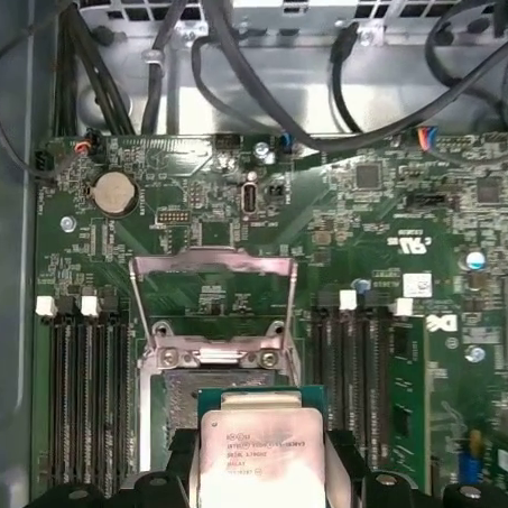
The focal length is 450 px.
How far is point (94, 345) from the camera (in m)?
0.210
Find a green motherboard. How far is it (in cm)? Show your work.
Pixel: (402, 241)
Edges: (40, 315), (506, 315)
Span in pixels = 506 - 40 = 466 px
True span ~ 21.7 cm
Depth = focal length * true span / span in pixels = 450 * 21.7 / 466 = 21.0 cm
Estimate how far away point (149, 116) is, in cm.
23.2
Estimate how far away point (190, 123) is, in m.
0.234
